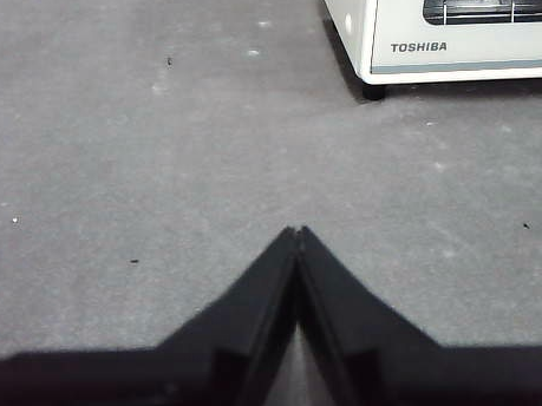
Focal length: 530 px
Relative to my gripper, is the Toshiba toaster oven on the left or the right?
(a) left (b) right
(b) right
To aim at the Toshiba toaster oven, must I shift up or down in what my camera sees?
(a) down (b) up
(b) up
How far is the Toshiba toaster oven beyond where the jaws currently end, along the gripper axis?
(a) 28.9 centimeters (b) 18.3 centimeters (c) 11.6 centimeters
(a) 28.9 centimeters
